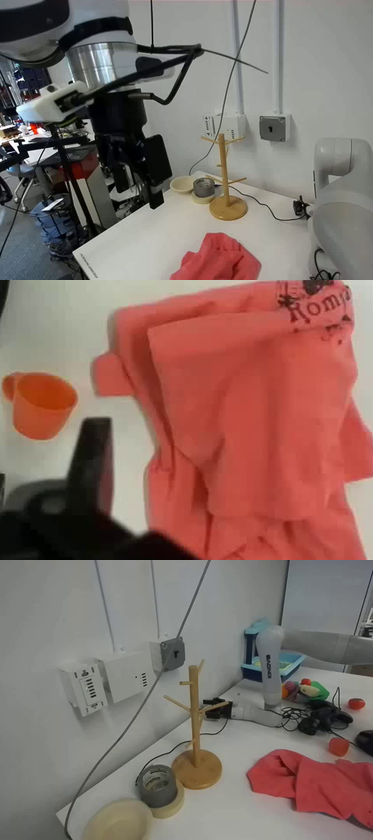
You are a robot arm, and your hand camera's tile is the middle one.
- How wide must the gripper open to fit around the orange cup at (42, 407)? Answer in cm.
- roughly 6.1 centimeters
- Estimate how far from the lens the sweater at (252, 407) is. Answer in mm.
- Somewhere near 555 millimeters.
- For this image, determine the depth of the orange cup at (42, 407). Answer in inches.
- That's 23.1 inches.
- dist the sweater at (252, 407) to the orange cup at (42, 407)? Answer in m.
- I get 0.191 meters.
